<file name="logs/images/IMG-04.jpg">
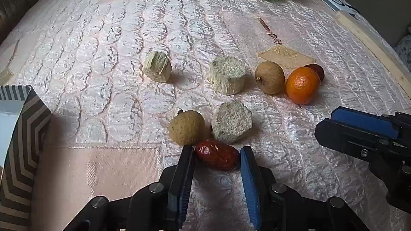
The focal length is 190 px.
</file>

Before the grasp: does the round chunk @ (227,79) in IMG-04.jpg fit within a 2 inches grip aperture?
yes

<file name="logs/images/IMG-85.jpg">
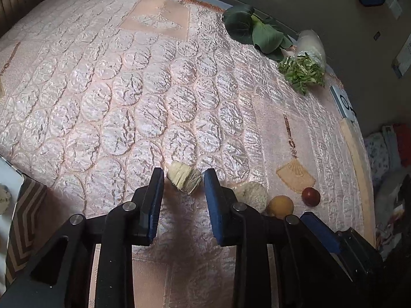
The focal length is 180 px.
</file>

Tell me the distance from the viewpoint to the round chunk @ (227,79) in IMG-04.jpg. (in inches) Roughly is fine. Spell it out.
six inches

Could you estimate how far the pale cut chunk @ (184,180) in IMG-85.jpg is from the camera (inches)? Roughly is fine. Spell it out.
four inches

